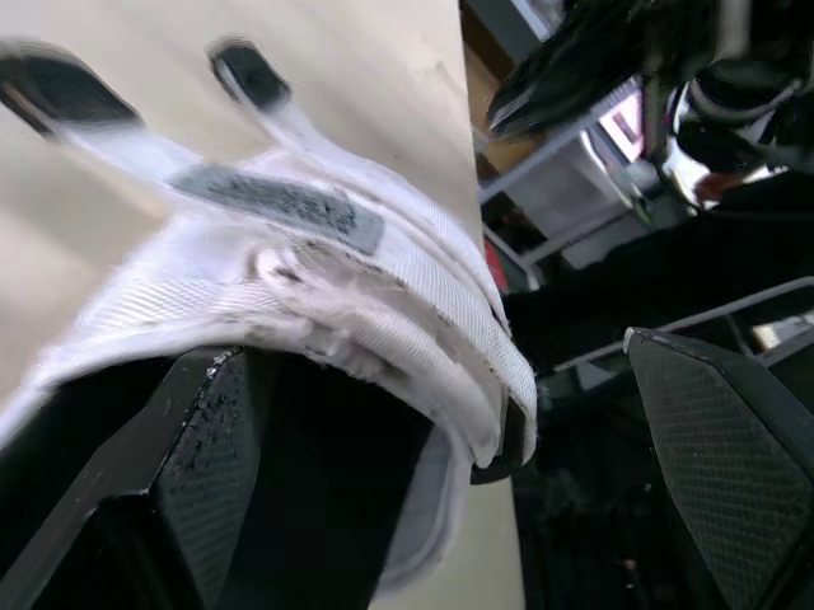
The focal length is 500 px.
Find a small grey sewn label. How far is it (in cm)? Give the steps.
Pixel: (298, 206)
Edge pixels: (188, 170), (380, 235)
Span in the image = √((380 - 188)² + (235 - 170)²) = 203 px
Actual span ≈ 3.9 cm
Depth = focal length · actual span / span in the image = 500 · 3.9 / 203 = 9.6 cm
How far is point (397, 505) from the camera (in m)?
0.110
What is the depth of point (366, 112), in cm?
27.7
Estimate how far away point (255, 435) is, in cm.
8.5
